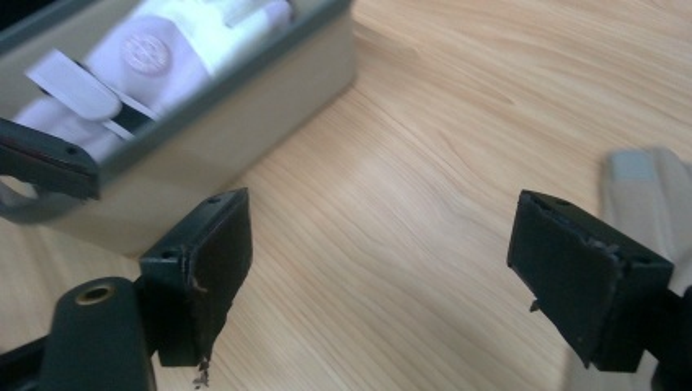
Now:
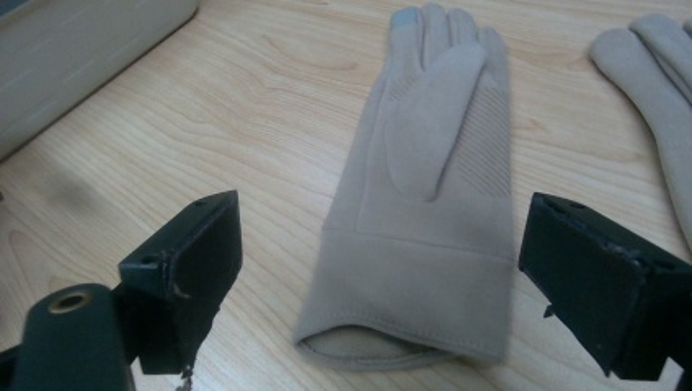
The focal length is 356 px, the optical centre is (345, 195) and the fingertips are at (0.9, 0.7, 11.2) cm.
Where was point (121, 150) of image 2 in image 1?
[292, 259]
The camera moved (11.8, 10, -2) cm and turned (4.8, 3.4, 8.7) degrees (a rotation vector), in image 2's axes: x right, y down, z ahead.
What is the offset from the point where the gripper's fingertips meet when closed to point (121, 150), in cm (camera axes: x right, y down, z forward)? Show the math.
Match in image 1: (292, 259)
Lens distortion: small
With the camera's turn undone = (292, 259) rotated by (-4.8, -3.4, -8.7) degrees = (282, 300)
Shift in x = 282 - 121 = 161 px
Pixels from centre = 282 - 345 = -63 px
Depth = (focal length · move right - pixels from centre · move ahead) / shift = (356 · 11.8 - (-63) · (-2)) / 161 = (4200.8 - 126) / 161 = 4074.8 / 161 = 25.3 cm
Right of the camera ≈ -16.1 cm
Down from the camera ≈ -3.2 cm
From the fingertips = (right, down, depth) - fingertips = (-16.1, -3.2, 25.3) - (0.9, 0.7, 11.2) = (-17.0, -3.9, 14.1) cm
Would closing now pinch that exact spot? no
